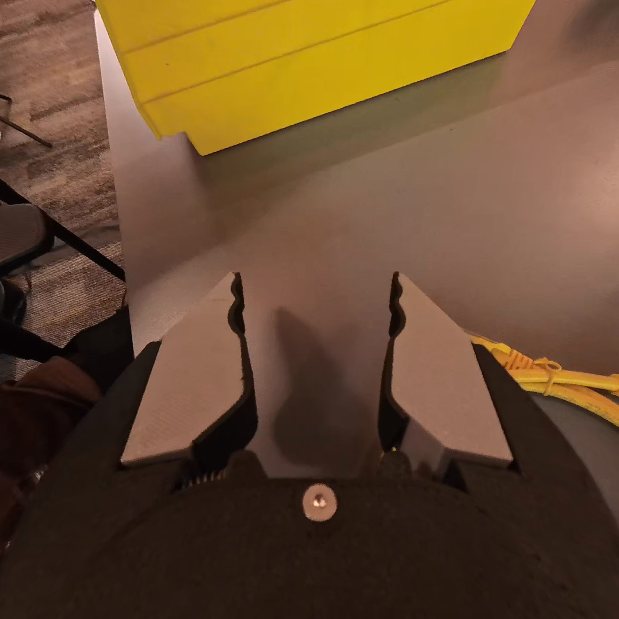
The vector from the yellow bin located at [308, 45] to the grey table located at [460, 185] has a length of 130 mm.
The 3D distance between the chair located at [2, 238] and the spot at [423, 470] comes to 428 mm.
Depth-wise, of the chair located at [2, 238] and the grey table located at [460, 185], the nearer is the grey table.
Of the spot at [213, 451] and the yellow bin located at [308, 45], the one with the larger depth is the yellow bin located at [308, 45].
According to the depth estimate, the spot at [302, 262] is 185 mm from the camera.
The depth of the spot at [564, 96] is 206 mm.
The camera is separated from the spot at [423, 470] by 68 mm.
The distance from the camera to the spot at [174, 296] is 188 mm.
